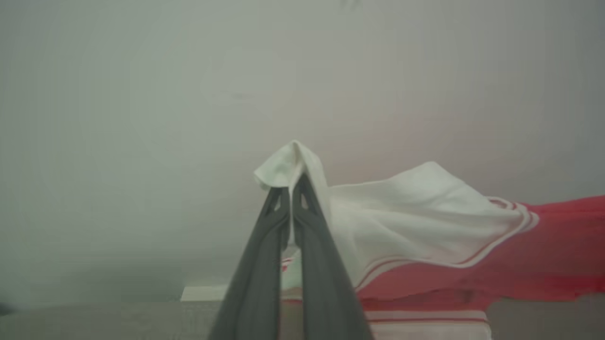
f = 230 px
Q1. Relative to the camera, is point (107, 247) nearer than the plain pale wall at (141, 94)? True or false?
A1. False

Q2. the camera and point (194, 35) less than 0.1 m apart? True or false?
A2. False

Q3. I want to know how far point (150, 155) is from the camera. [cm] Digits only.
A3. 29.9

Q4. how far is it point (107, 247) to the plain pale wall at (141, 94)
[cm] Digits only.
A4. 29.1

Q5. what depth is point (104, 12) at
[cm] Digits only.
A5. 22.3

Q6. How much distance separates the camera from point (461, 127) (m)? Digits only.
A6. 0.284

